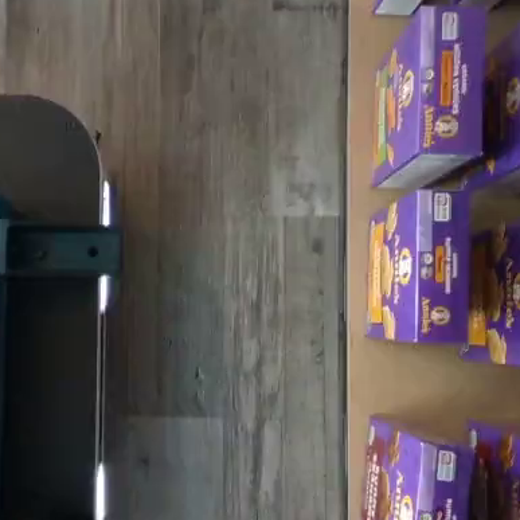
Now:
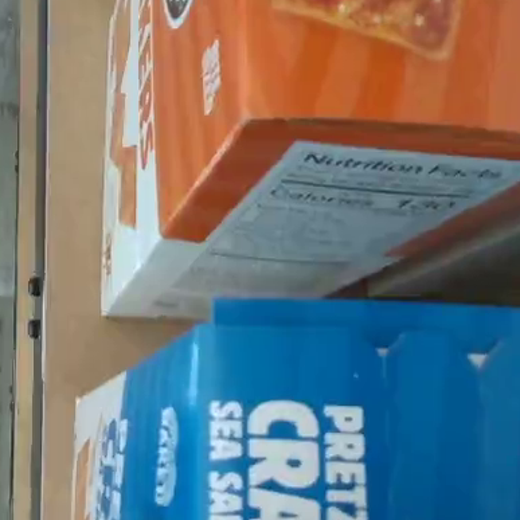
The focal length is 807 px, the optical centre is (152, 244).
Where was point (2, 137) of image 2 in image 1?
[322, 43]
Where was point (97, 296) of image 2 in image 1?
out of view
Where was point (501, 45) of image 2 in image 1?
out of view
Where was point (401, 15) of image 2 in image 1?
out of view
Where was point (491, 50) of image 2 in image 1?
out of view
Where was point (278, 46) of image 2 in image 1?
out of view
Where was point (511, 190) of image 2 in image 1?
out of view
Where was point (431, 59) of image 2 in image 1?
out of view
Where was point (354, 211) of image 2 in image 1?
out of view
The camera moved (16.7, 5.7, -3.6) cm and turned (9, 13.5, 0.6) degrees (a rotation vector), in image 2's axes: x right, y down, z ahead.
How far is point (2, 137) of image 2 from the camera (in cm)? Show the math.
Match in image 1: (322, 43)
Lens distortion: small
Without the rotation = (322, 43) rotated by (-9, -13.5, -0.6) degrees = (126, 176)
Parallax in x = 126 - 2 = 124 px
Pixels from centre = 126 - 152 = -26 px
Depth = (focal length * move right - pixels from centre * move ahead) / parallax = (807 * 16.7 - (-26) * (-3.6)) / 124 = (13476.9 - 93.6) / 124 = 13383.3 / 124 = 107.9 cm
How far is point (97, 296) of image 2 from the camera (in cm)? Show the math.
Match in image 1: out of view, so can't triangulate
Depth ≈ 33.6 cm
